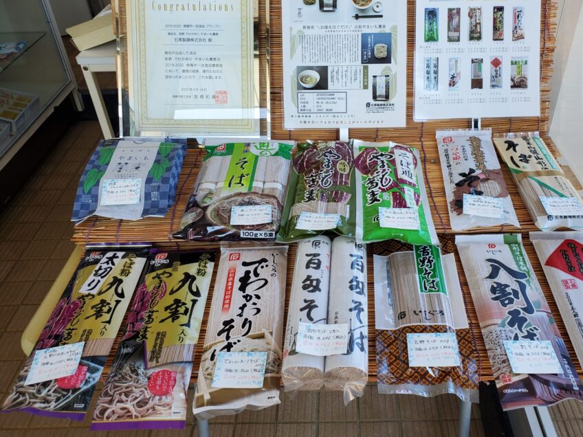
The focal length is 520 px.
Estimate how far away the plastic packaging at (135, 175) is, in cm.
77.1
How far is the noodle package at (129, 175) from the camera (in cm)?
77.1
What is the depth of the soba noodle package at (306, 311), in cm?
62.4
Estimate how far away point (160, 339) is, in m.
0.594
